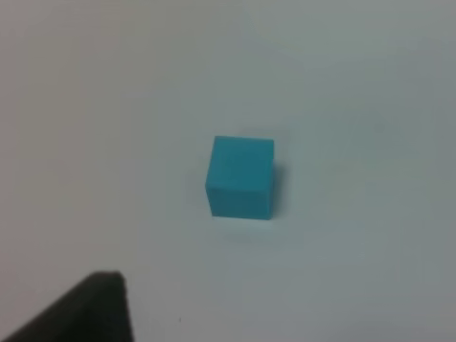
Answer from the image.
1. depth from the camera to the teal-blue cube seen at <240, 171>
376 mm
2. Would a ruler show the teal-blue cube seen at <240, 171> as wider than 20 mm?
yes
